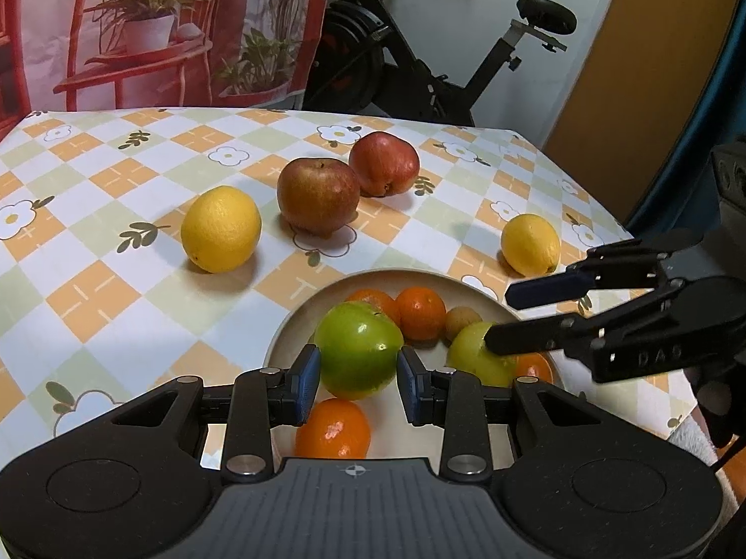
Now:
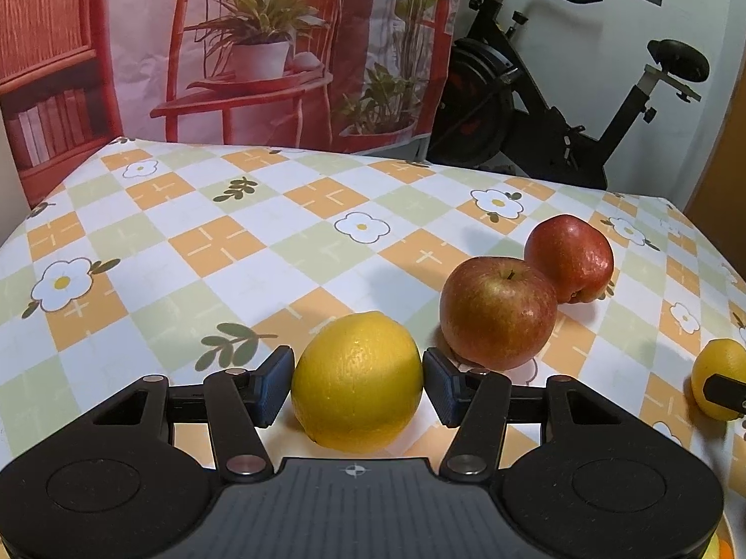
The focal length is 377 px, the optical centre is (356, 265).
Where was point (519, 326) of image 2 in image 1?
[324, 194]
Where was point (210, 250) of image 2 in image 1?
[119, 181]
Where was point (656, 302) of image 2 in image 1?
[475, 199]
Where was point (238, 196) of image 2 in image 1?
[136, 143]
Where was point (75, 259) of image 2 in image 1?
[19, 202]
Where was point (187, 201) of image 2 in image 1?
[99, 151]
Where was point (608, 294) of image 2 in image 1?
[427, 192]
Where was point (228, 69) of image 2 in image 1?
[120, 44]
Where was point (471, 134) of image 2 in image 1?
[343, 88]
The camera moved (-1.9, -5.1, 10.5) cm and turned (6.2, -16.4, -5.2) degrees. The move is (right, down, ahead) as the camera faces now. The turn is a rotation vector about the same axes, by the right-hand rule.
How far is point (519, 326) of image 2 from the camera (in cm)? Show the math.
Same point in image 1: (324, 194)
Lens distortion: too large to triangulate
Depth by eye ≈ 17.1 cm
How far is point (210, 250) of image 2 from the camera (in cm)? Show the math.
Same point in image 1: (119, 181)
Lens distortion: too large to triangulate
Depth by eye ≈ 25.8 cm
